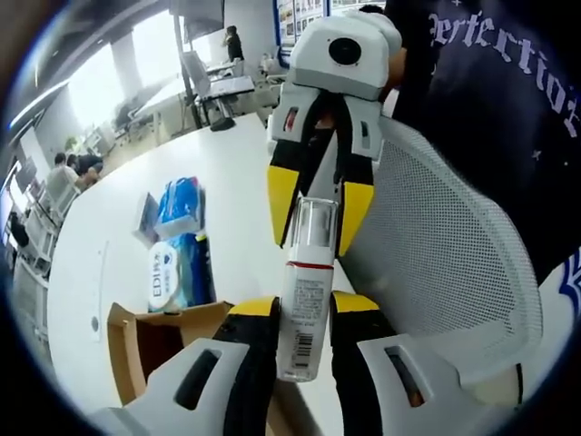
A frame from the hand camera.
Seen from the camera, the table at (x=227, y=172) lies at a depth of 47.2 cm.
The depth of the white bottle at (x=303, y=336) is 9.3 cm.
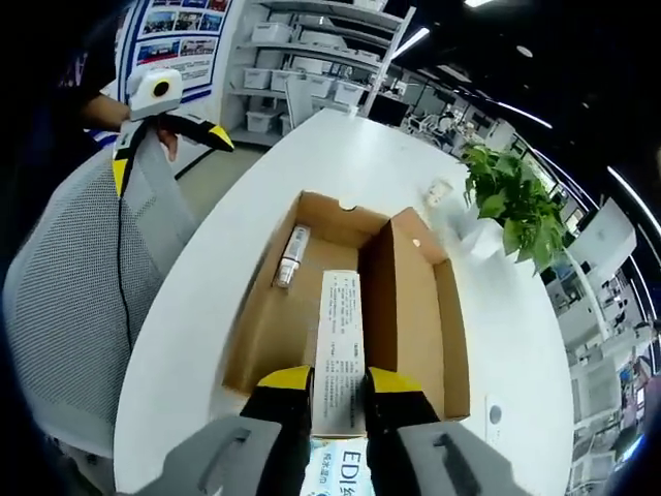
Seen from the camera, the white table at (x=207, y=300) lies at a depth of 26.2 cm.
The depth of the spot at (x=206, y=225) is 33.6 cm.
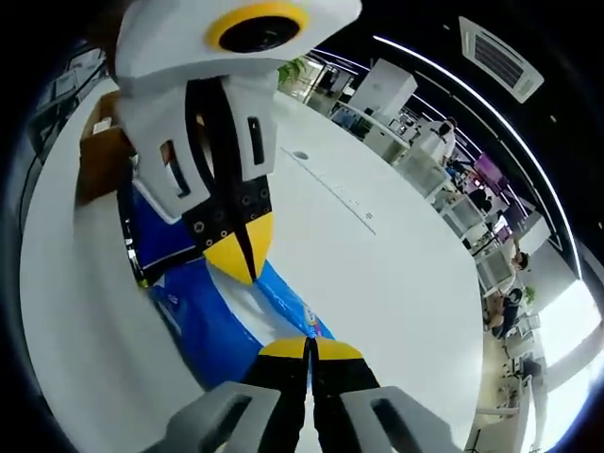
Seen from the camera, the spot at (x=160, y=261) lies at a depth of 13.8 cm.
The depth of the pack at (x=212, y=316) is 10.5 cm.
